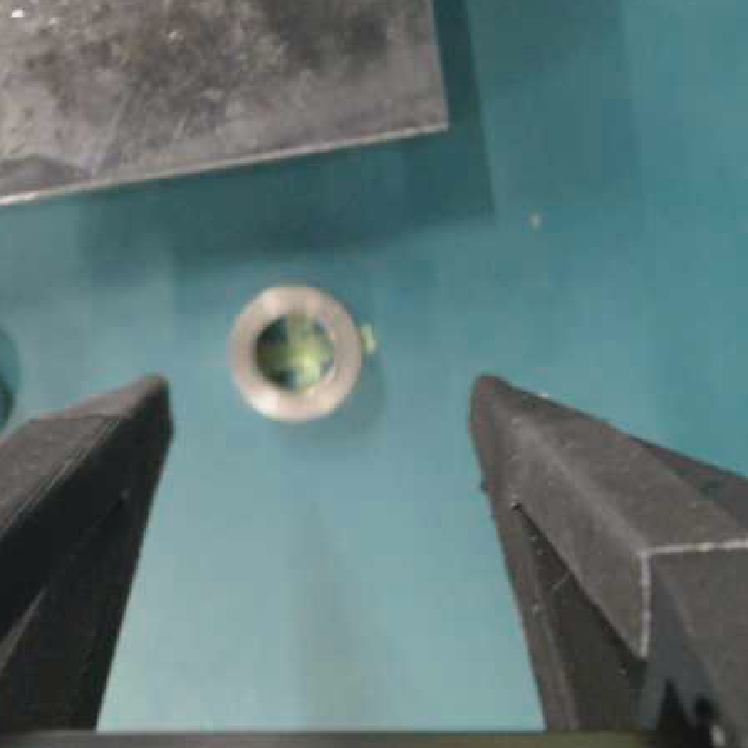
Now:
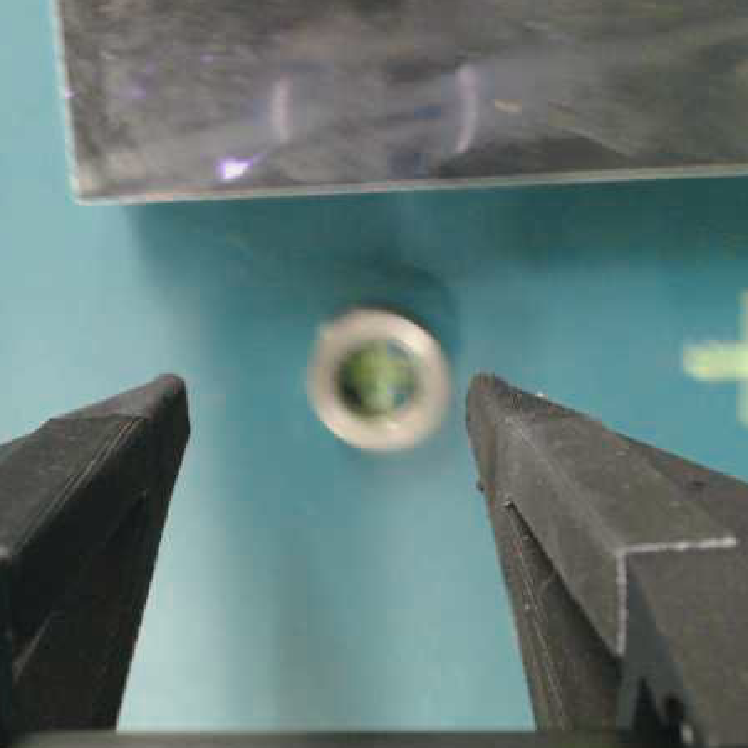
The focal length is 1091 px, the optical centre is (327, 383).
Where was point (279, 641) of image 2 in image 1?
out of view
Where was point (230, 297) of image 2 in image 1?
out of view
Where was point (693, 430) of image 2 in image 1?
[255, 429]
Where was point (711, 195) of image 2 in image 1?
[227, 206]
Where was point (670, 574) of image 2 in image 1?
on the gripper
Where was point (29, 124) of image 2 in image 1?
out of view
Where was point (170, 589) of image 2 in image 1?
out of view
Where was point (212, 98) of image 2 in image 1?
out of view
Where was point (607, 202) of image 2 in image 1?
[133, 223]
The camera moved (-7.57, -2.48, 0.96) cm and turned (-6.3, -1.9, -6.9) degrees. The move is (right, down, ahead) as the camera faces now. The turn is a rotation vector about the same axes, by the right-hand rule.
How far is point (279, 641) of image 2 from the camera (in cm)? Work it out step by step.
In image 1: out of view, so can't triangulate
Depth by eye ≈ 21.9 cm
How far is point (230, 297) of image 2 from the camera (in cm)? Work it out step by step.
In image 1: out of view, so can't triangulate
Depth by eye ≈ 20.3 cm
